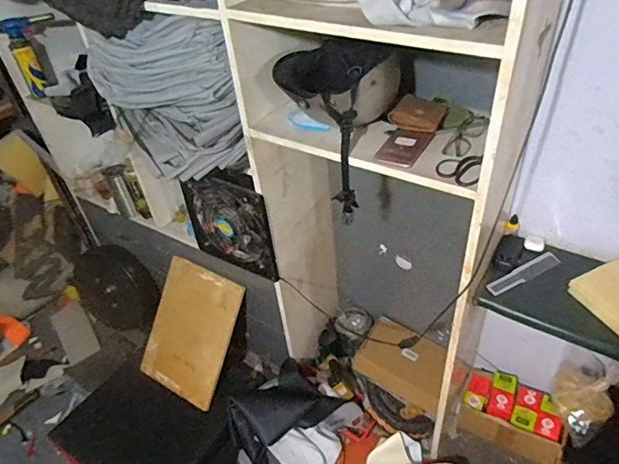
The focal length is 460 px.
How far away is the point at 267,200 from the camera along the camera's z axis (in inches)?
43.68

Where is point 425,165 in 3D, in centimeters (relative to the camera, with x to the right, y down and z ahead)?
(20.9, -11.9, 82.7)

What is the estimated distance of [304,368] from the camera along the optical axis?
1509 mm

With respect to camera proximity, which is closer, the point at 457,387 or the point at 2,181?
the point at 457,387

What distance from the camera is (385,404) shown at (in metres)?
1.365

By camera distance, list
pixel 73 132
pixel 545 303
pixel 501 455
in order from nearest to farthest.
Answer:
pixel 545 303, pixel 501 455, pixel 73 132

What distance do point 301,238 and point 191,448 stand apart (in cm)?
70.9

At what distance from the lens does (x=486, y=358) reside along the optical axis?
1.378m

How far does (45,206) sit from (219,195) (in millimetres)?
1046

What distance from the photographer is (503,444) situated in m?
1.321

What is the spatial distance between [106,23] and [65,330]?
4.096ft

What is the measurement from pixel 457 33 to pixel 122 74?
0.680 meters

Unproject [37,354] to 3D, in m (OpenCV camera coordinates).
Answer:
(-1.003, 0.454, 1.742)

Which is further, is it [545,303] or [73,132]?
[73,132]

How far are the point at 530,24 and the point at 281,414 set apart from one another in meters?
1.180

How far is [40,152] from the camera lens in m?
1.569

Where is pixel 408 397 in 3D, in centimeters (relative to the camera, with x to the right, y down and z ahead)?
(30.1, 50.5, 139.8)

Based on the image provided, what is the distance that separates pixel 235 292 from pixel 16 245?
1000 mm

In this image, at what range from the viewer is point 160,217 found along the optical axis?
1.436 metres

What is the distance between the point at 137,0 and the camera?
93.9 centimetres

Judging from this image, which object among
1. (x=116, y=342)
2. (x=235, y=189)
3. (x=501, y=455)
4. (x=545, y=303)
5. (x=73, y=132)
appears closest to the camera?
(x=545, y=303)

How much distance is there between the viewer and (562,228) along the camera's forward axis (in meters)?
1.026

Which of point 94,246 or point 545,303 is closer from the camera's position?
point 545,303
